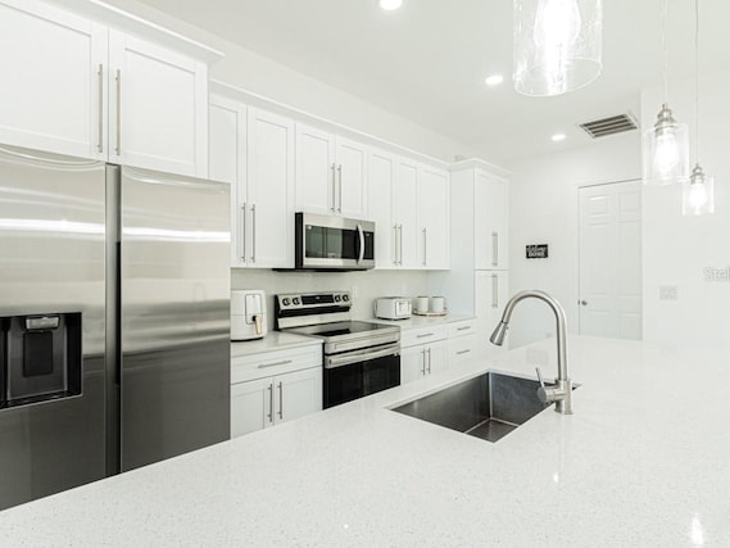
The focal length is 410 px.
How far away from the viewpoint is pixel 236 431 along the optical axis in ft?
7.50

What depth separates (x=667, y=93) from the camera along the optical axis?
137 inches

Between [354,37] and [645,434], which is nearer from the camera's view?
[645,434]

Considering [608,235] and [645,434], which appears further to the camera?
[608,235]

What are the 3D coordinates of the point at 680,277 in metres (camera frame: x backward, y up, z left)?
(-3.45, -0.03, -2.65)

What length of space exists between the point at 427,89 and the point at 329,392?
2656 millimetres

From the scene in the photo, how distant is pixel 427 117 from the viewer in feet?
14.1

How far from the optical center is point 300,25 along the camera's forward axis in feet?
8.81

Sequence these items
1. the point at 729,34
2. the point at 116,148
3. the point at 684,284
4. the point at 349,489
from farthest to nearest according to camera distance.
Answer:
the point at 684,284, the point at 729,34, the point at 116,148, the point at 349,489

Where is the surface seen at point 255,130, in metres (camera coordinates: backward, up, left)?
(-2.78, 0.96, 0.73)

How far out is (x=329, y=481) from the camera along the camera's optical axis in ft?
2.89

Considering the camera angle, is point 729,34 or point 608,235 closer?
point 729,34

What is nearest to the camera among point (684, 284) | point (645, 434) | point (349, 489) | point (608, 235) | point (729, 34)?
point (349, 489)

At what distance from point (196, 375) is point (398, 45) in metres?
2.50

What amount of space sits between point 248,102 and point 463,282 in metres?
2.74

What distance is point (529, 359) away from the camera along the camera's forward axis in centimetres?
202

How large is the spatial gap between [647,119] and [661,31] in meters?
1.03

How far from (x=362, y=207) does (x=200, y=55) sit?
66.9 inches

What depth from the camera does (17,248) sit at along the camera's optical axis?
1456 mm

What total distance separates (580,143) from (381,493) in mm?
5275

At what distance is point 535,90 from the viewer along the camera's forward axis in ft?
4.30

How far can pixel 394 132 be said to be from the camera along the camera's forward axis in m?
4.27

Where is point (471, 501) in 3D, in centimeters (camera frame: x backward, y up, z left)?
(-81, -44, -21)
